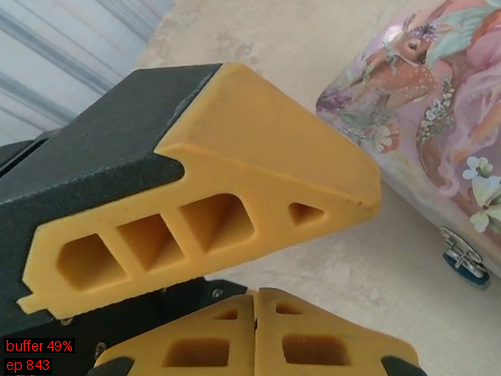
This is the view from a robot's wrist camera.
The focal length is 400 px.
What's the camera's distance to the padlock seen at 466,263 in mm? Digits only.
199
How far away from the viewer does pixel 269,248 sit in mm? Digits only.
67
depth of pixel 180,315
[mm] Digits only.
139
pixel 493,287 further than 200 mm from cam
yes
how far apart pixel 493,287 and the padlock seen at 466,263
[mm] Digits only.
57
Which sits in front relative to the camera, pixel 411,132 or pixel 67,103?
pixel 411,132
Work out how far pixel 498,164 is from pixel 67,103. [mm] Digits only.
601
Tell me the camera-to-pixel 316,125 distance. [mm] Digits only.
73
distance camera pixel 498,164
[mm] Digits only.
181
